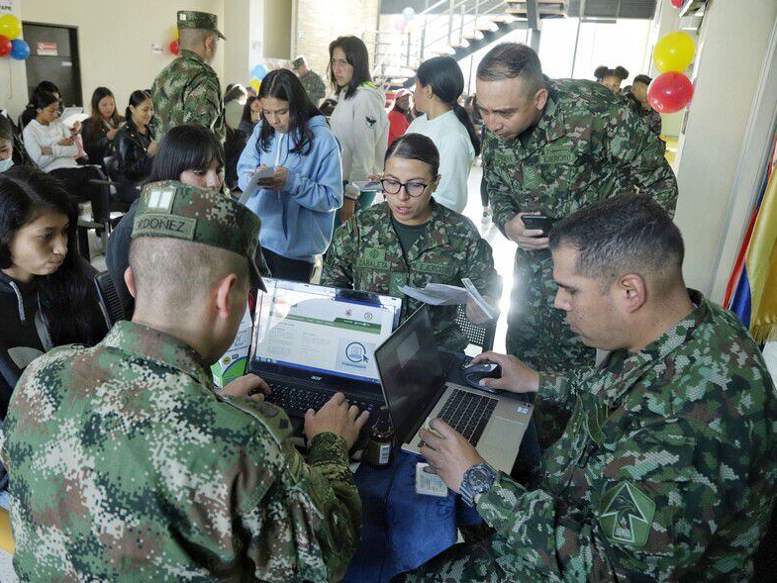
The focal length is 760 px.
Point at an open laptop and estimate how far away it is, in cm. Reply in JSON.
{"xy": [444, 396], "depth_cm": 176.2}
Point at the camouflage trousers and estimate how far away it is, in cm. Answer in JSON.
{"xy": [542, 335], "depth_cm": 231.8}
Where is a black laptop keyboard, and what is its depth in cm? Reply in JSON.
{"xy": [306, 399], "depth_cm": 172.2}
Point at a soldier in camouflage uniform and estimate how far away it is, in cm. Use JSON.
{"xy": [556, 183], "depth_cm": 222.2}
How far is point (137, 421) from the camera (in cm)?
111.0
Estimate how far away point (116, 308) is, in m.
2.11
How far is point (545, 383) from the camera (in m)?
1.75
